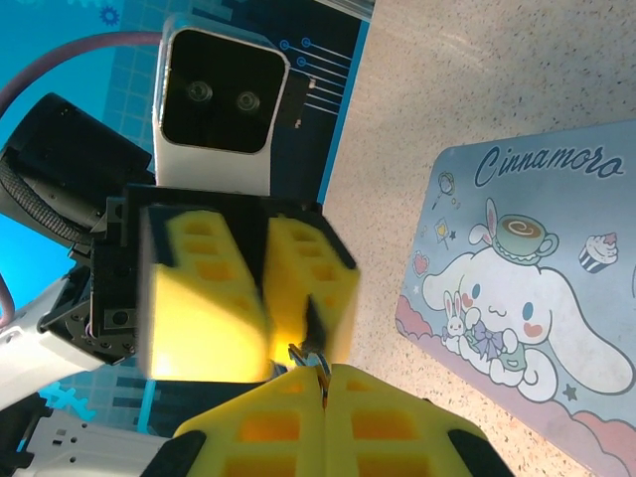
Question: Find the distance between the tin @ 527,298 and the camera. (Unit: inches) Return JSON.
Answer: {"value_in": 6.8}

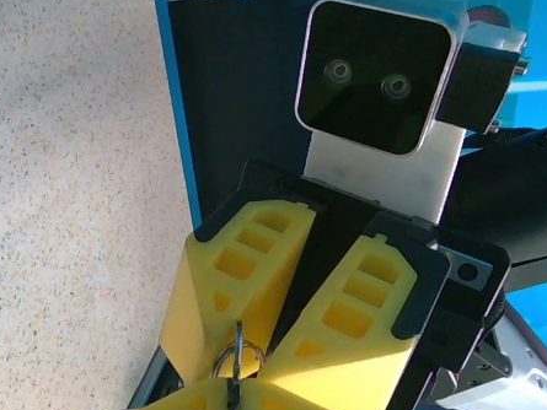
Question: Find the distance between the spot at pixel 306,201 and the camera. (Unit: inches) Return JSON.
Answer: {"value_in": 6.5}

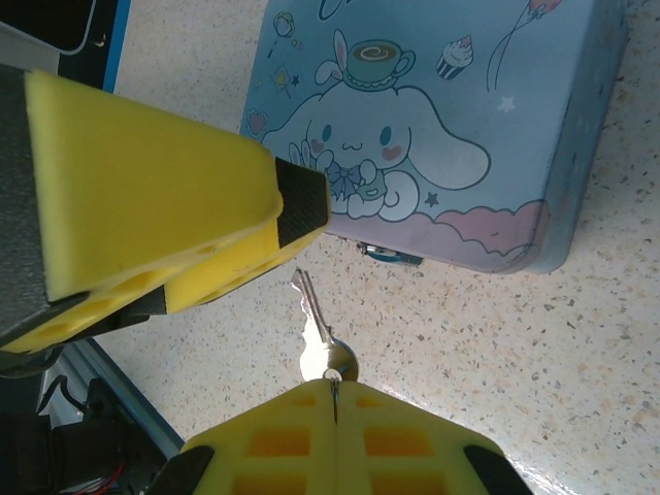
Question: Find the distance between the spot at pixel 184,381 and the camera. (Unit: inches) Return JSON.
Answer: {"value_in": 15.5}

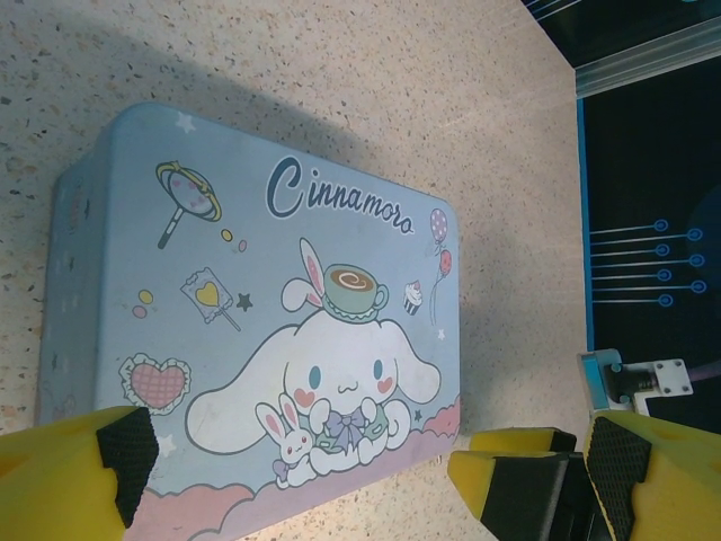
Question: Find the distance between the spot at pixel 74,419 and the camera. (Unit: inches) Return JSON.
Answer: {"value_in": 3.2}

